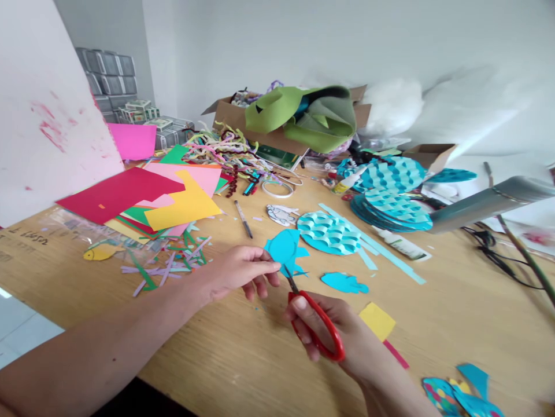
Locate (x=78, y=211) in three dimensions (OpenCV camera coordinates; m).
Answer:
(-0.374, 0.008, 0.251)

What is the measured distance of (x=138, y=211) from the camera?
0.980 feet

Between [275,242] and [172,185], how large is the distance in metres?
0.298

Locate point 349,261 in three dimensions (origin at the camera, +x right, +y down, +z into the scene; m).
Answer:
(0.132, 0.138, 0.423)

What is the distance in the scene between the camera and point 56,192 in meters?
0.240

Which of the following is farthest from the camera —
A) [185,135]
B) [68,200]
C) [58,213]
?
[185,135]

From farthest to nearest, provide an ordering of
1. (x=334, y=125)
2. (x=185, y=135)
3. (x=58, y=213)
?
(x=185, y=135)
(x=334, y=125)
(x=58, y=213)

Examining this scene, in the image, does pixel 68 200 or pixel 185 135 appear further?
pixel 185 135

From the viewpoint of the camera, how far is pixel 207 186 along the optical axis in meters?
0.418

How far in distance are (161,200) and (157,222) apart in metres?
0.073

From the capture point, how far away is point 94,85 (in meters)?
0.403

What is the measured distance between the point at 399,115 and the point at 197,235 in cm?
88.0

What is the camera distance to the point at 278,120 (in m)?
0.382

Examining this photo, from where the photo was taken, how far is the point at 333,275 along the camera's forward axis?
1.240 ft

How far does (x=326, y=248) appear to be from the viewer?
0.418m

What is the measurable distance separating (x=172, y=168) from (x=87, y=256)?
32.9 centimetres

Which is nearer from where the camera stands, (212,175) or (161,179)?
(161,179)

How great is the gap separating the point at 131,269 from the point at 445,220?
0.714 meters

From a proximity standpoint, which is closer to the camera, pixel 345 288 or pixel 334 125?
pixel 345 288

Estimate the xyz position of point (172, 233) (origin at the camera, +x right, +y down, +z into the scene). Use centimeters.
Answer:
(-19.2, 6.2, 29.9)

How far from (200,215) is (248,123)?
314mm

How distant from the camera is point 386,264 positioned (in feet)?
1.506

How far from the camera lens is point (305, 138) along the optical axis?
1.406 ft
